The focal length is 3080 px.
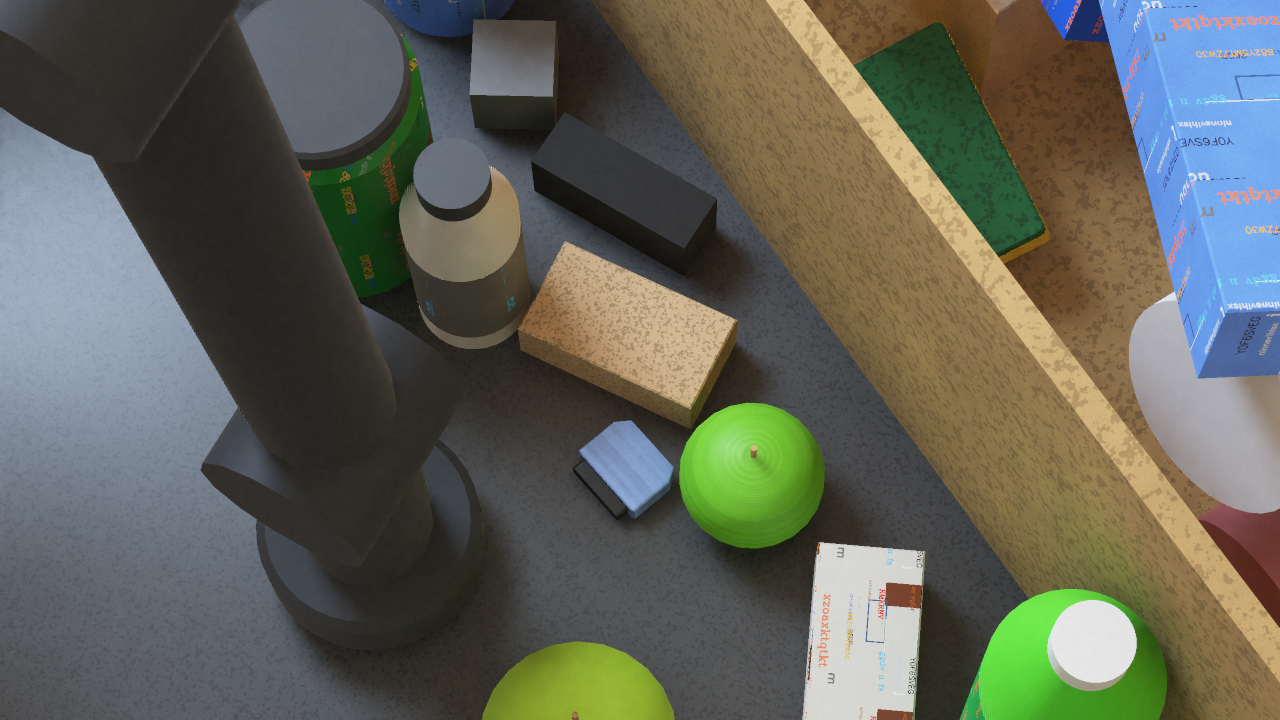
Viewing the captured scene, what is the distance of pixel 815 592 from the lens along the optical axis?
4.083 ft

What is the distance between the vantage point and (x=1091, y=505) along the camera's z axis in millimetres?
1125

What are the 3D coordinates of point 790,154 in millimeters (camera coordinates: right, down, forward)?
(60, -82, 1221)

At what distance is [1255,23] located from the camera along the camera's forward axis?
112.7 cm

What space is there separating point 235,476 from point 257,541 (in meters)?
0.151

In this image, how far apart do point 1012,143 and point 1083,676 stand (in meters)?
0.334

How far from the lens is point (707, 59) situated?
4.109 feet

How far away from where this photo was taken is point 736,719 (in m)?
1.267

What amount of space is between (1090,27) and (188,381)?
1.341 feet

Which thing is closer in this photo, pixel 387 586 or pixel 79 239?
pixel 387 586

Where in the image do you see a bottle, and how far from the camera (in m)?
(464,246), 1.221 m

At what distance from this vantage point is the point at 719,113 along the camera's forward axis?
50.57 inches

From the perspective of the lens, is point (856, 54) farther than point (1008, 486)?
Yes

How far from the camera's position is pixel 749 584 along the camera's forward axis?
4.217 feet

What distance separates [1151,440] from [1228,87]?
0.766ft

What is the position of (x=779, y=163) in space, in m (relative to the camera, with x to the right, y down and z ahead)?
(0.056, -0.079, 1.244)

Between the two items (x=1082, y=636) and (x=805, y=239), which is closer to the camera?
(x=1082, y=636)

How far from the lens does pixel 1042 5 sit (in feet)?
4.241
